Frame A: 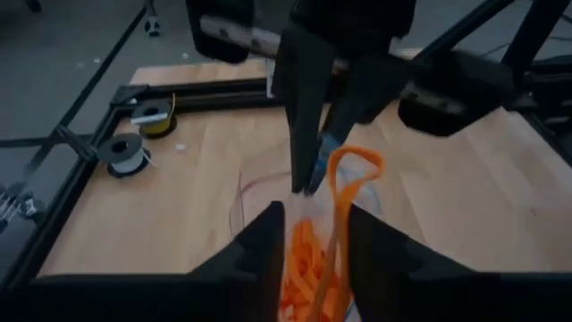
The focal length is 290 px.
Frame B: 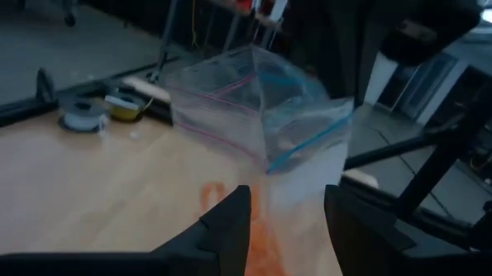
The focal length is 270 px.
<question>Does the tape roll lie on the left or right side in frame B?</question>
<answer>left</answer>
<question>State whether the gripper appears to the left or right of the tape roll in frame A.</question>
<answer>right</answer>
